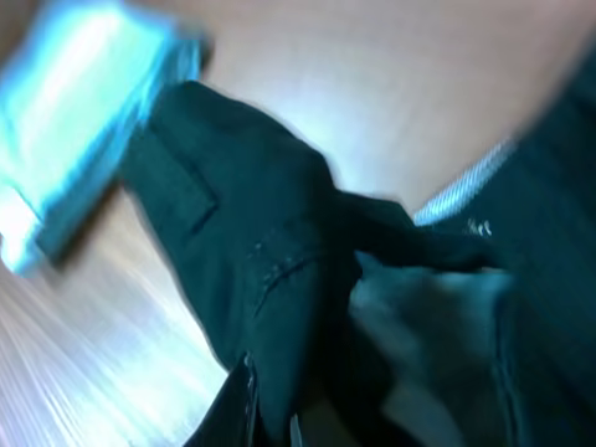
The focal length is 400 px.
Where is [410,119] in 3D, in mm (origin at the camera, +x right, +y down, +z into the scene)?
(81, -75, 294)

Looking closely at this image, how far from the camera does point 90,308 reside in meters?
0.364

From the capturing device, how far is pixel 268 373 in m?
0.077

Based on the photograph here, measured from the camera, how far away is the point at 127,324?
1.124 ft

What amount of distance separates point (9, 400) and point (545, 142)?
19.31 inches

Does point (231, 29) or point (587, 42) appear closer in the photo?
point (587, 42)

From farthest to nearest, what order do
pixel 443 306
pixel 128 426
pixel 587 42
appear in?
pixel 128 426
pixel 587 42
pixel 443 306

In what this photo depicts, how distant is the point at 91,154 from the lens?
36.9cm

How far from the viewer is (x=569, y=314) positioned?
0.184m

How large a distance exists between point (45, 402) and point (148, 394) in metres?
0.120

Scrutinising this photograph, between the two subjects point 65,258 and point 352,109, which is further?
point 65,258

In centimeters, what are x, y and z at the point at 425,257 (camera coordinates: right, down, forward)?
(6.6, 1.8, 21.3)

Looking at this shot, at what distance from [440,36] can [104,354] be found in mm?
376

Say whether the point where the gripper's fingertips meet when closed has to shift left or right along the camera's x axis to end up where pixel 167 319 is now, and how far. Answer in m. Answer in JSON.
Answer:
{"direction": "left", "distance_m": 0.104}

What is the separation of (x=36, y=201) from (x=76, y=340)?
13.6 cm

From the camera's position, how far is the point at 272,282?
9.8 cm

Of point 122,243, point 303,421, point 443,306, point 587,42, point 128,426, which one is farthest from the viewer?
point 122,243

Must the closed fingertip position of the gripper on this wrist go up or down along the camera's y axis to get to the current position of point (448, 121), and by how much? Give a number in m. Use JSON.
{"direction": "up", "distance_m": 0.106}

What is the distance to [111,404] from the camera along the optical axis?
1.078 ft

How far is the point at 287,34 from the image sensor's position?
35.8 cm

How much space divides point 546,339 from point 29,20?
0.666m

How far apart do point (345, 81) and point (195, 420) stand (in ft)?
0.938

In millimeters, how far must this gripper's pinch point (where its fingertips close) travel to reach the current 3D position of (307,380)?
22

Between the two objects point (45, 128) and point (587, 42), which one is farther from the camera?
point (45, 128)

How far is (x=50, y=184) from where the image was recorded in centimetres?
36.9

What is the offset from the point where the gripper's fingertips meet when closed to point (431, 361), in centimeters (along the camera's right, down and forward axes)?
(7.0, 3.4, 10.7)

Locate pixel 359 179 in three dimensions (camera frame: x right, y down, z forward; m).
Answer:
(0.044, -0.032, 0.297)
